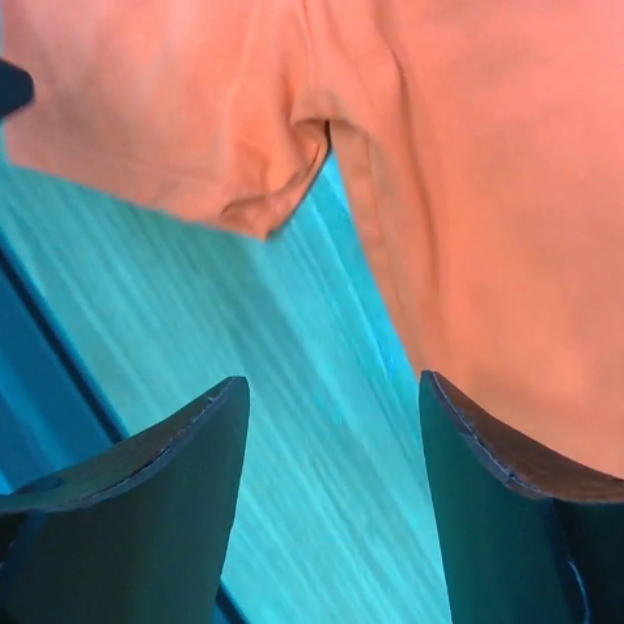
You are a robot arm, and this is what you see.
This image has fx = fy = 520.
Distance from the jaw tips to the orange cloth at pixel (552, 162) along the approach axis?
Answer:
That'd be 54mm.
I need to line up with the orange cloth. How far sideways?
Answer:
67mm to the right, more or less.
